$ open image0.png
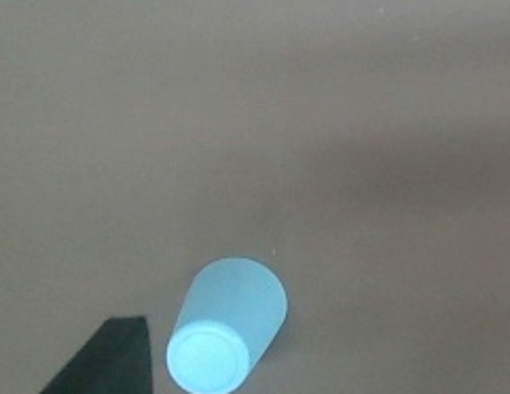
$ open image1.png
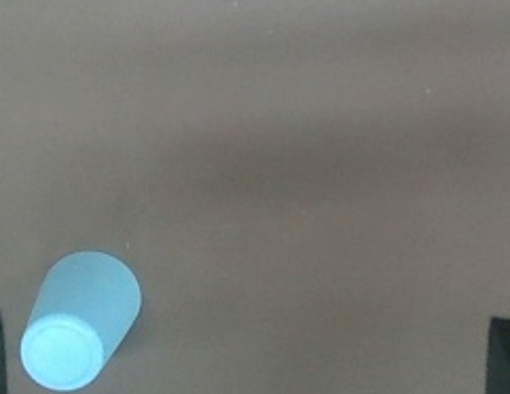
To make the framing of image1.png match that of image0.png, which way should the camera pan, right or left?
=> left
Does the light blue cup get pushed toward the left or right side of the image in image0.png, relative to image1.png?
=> right
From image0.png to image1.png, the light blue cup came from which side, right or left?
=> right
